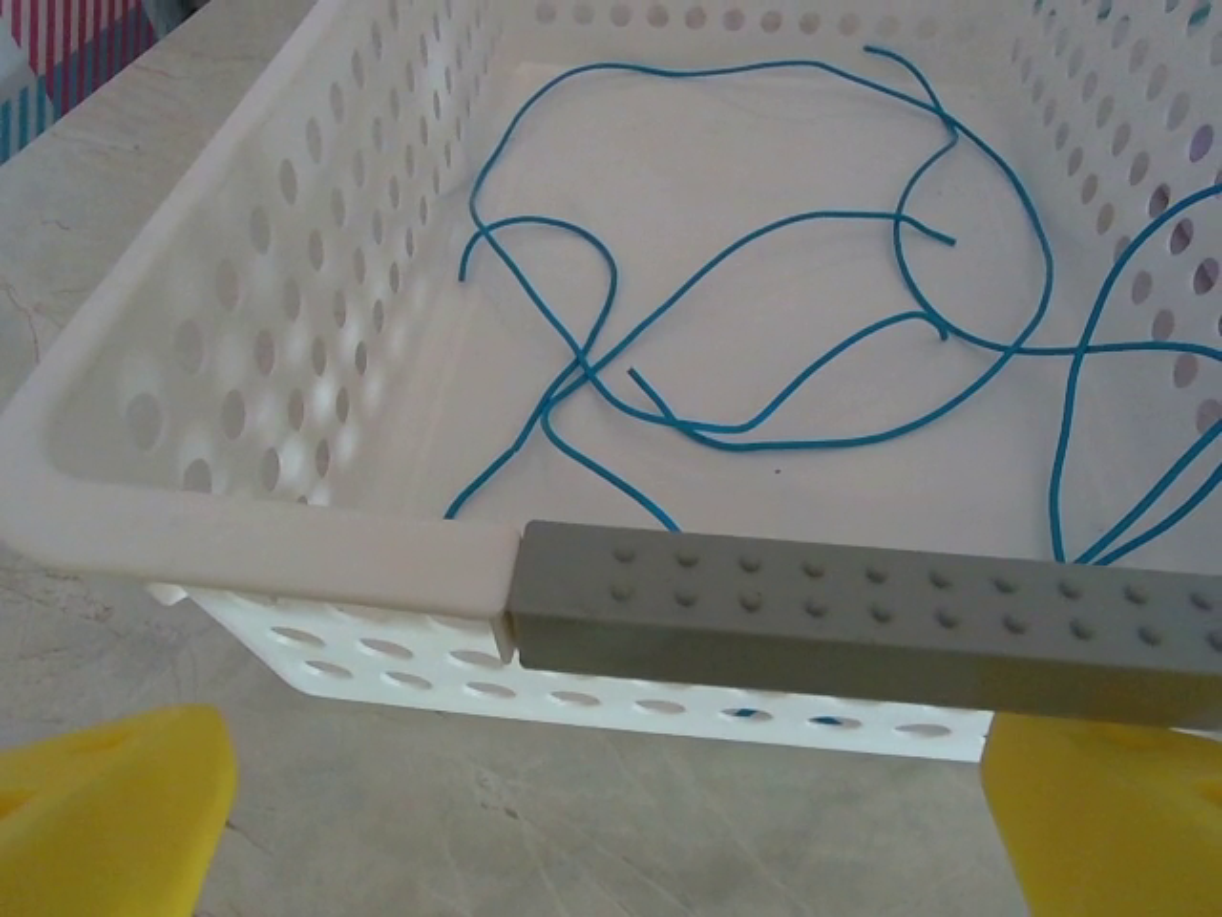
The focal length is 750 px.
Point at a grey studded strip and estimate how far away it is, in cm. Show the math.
Location: (860, 619)
Edges: (861, 698), (873, 550)
Size in the image = √((873 − 861)² + (698 − 550)²) = 148 px
Actual size ≈ 1.5 cm
Distance from the camera = focal length × actual size ÷ size in the image = 750 × 1.5 ÷ 148 = 7.6 cm
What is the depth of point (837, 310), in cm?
21.5
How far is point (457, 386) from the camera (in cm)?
19.6
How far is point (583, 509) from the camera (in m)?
0.174
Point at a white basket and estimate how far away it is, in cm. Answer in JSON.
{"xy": [251, 325], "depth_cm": 13.4}
